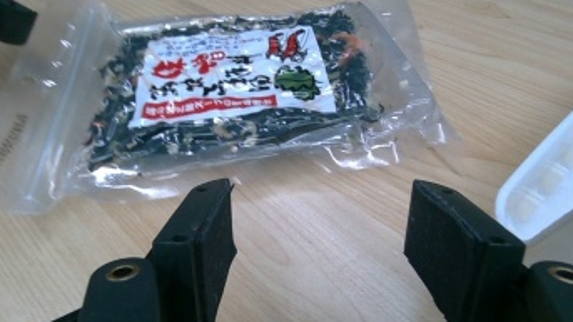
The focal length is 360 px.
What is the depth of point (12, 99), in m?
0.24
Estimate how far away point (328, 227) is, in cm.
17.9
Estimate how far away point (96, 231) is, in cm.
17.9
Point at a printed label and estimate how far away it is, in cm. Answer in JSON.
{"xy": [214, 75], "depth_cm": 22.6}
